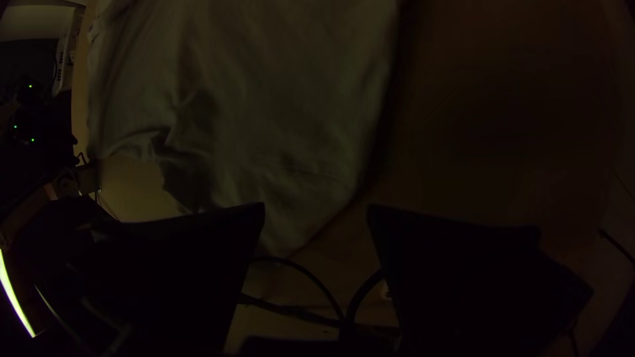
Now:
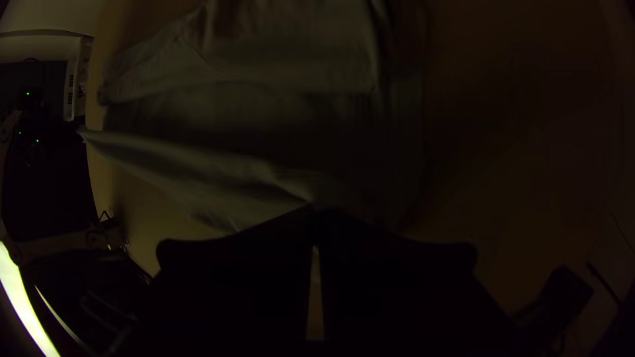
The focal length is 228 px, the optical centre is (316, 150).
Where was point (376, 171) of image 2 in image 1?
out of view
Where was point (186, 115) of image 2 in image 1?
out of view
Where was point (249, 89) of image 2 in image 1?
out of view
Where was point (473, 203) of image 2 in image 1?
[479, 9]
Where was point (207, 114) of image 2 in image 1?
out of view
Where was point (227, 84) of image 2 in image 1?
out of view
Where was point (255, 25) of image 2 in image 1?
out of view
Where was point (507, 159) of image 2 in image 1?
out of view
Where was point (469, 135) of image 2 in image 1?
out of view
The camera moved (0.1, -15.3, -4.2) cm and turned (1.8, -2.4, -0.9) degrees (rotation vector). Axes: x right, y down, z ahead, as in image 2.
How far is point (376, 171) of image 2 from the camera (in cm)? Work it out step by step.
In image 1: out of view, so can't triangulate
Depth by eye ≈ 15.5 cm
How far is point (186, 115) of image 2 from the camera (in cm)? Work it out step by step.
In image 1: out of view, so can't triangulate
Depth by eye ≈ 20.4 cm
